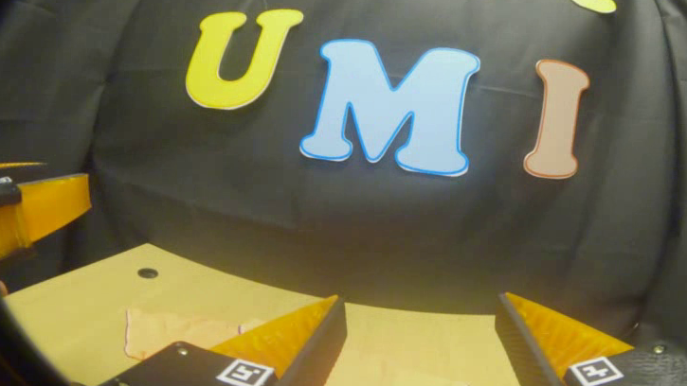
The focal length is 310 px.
Operator: What margin of depth does the point at x=395, y=304 have over the point at x=501, y=366?
Robot: 229 mm
Operator: Q: distance between the point at x=501, y=366 and the point at x=665, y=80?
Robot: 891 mm
Operator: So how far is the point at x=215, y=59 from the point at x=279, y=228?
Robot: 504 mm
Operator: Give the depth of the point at x=279, y=228 relative to the camera.
Robot: 668 mm
Operator: So which is further, the point at x=406, y=377 or the point at x=215, y=59?
Robot: the point at x=215, y=59
